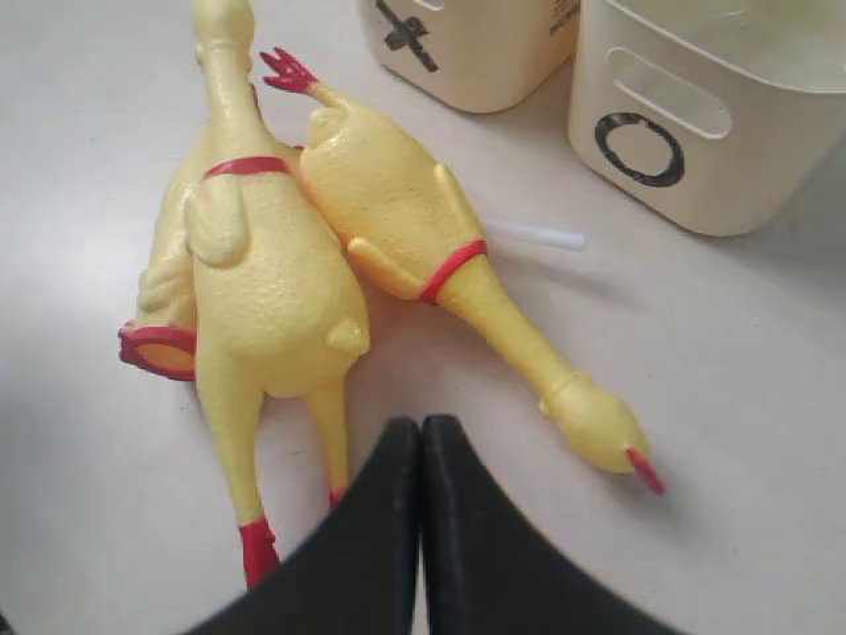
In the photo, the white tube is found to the right of the gripper.
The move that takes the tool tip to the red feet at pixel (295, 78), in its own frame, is 8.3 centimetres to the left, 5.1 centimetres up and 37.8 centimetres forward.
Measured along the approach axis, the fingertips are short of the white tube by 32.9 centimetres.
